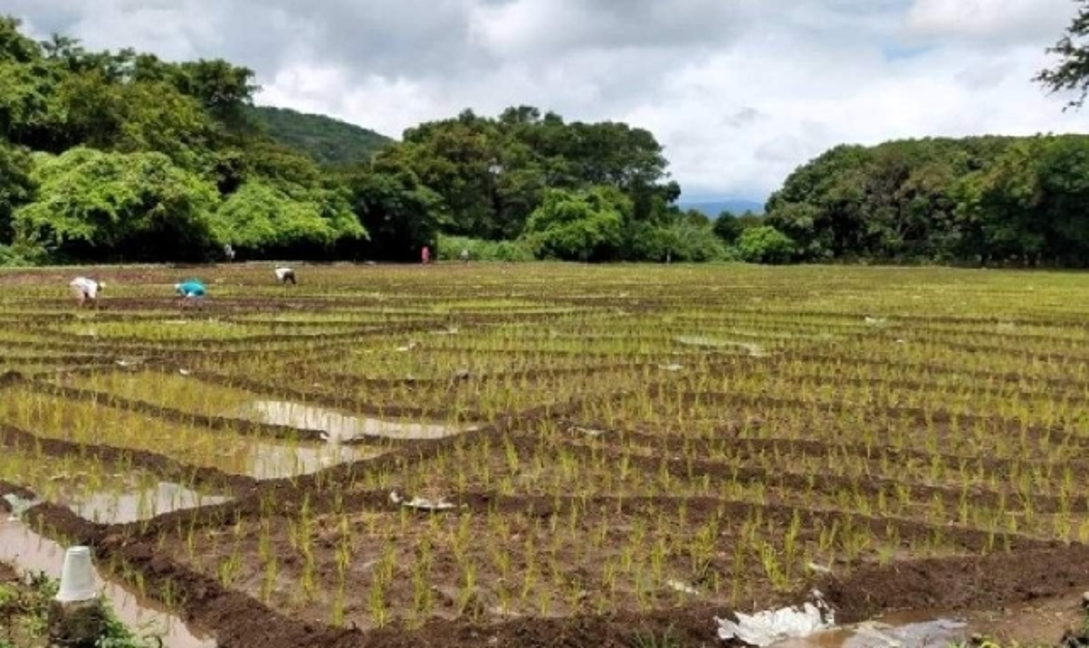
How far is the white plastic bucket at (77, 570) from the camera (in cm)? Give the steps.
Edges: (77, 545), (77, 602)
Actual span ≈ 19.9 cm
Span in the image = 602 - 545 = 57 px
Focal length ≈ 970 px
Depth = focal length * actual span / span in the image = 970 * 19.9 / 57 = 338.6 cm
